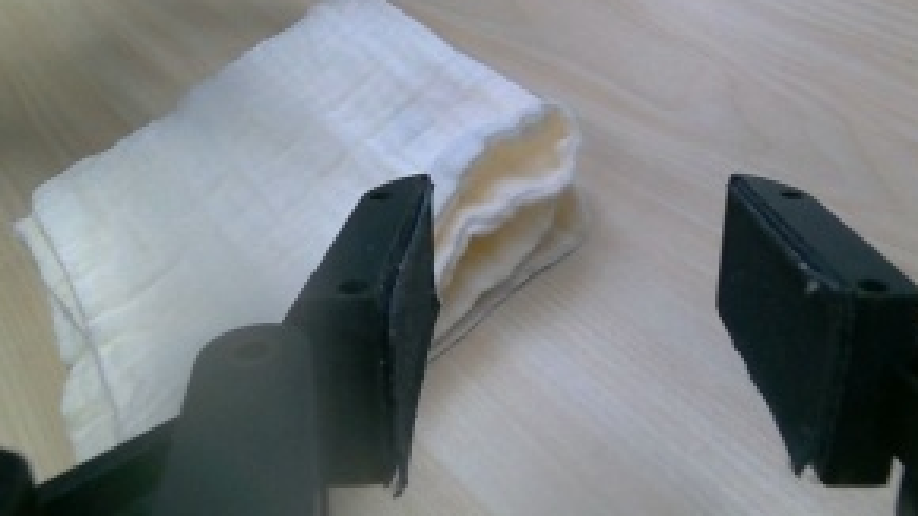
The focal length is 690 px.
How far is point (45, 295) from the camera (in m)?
0.22
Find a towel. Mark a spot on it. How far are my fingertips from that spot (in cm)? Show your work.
Where the fingertips would meet: pixel (572, 226), depth ≈ 11.2 cm
Towel: pixel (175, 232), depth ≈ 20.1 cm
Forward = object depth - fingertip depth = 20.1 - 11.2 = 8.9 cm
Right of the fingertips ≈ -10.9 cm
Down from the fingertips ≈ 0.7 cm
Distance = √(forward² + right² + down²) = √(8.9² + (-10.9)² + 0.7²) = 14.1 cm
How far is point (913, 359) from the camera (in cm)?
6.9
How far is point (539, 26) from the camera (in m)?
0.26
